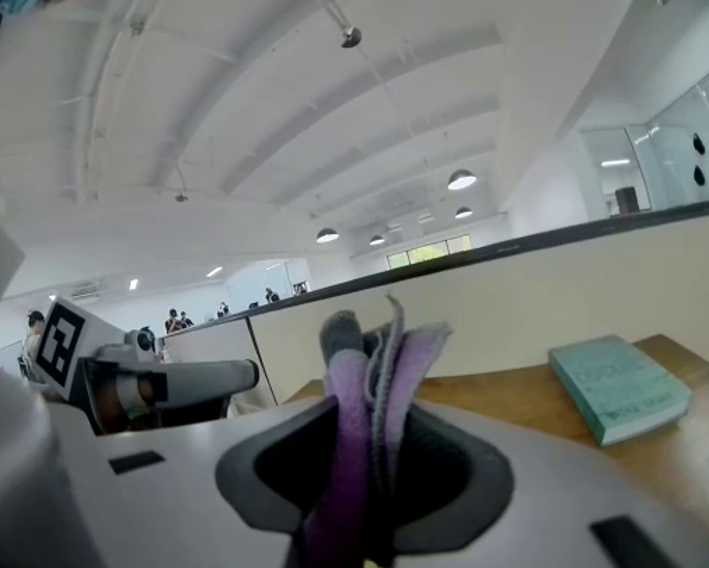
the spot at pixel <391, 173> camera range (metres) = 4.57
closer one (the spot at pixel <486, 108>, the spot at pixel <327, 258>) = spot at pixel <486, 108>
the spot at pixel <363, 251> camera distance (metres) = 6.90
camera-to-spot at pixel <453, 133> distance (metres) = 3.41
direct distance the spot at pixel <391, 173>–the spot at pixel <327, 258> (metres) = 3.29
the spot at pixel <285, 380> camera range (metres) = 0.75
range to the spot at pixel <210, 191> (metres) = 3.76
